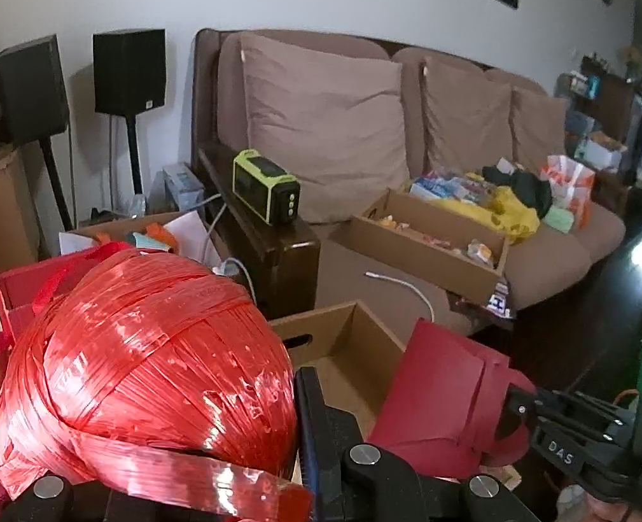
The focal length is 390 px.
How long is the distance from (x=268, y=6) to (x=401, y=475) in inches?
51.55

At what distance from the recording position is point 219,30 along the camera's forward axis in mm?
995

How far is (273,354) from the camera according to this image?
9.9 cm

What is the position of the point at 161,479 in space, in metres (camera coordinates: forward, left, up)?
(0.060, 0.028, -0.040)

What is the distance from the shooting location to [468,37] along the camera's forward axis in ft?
5.05

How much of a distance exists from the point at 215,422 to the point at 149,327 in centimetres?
2.5

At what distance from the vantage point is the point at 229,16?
1013 millimetres

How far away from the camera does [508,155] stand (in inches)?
58.25

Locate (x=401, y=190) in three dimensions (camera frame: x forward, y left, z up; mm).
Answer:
(1107, -235, 203)

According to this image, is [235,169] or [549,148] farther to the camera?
[549,148]

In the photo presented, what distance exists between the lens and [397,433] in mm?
252

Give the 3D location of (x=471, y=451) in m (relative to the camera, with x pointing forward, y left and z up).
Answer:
(0.245, -0.113, -0.133)

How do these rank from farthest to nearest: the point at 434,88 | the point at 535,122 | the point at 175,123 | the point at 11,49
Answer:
the point at 535,122
the point at 434,88
the point at 175,123
the point at 11,49

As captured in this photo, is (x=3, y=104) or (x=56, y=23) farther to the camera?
(x=56, y=23)

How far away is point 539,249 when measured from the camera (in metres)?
1.12

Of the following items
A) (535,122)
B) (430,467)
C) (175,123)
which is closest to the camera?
(430,467)

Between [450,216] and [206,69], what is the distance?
795mm

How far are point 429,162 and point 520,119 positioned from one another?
63.3 centimetres

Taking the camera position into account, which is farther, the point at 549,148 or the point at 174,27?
the point at 549,148

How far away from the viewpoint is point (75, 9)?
0.75m

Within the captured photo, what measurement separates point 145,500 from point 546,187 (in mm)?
1496

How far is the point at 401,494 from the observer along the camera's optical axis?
0.218ft

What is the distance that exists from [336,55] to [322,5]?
0.30 m
